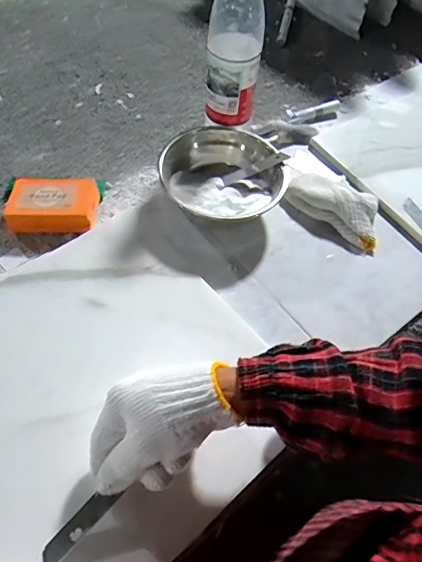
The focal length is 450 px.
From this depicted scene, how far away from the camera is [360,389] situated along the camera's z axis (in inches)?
11.63

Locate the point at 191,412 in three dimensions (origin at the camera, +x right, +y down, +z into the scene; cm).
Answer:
(-1.4, 9.0, 30.4)

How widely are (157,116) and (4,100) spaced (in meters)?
0.221

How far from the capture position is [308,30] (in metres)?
0.814

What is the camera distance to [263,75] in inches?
28.44

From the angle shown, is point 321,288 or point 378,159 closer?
point 321,288

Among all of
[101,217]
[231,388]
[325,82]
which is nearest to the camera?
[231,388]

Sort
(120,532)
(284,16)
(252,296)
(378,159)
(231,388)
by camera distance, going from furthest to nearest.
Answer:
(284,16), (378,159), (252,296), (120,532), (231,388)

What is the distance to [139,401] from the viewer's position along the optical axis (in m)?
0.319

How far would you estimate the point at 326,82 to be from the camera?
28.73 inches

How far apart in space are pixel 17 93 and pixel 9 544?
583mm

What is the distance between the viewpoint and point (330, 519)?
40.9cm

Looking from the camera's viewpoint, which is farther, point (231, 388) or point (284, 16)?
point (284, 16)

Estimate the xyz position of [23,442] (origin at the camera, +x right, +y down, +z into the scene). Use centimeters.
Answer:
(-16.0, 13.8, 38.0)

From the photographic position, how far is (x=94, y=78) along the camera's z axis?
685 mm

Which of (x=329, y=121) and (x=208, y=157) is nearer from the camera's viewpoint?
(x=208, y=157)

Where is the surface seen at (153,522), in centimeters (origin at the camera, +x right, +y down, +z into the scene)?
(-4.5, 19.2, 35.3)

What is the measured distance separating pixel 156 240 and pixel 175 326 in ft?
0.367

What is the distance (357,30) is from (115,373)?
763 mm

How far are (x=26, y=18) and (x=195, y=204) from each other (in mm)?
525

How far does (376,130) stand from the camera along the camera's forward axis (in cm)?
64.2

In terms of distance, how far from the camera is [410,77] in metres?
0.746

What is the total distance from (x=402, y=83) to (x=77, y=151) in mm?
538
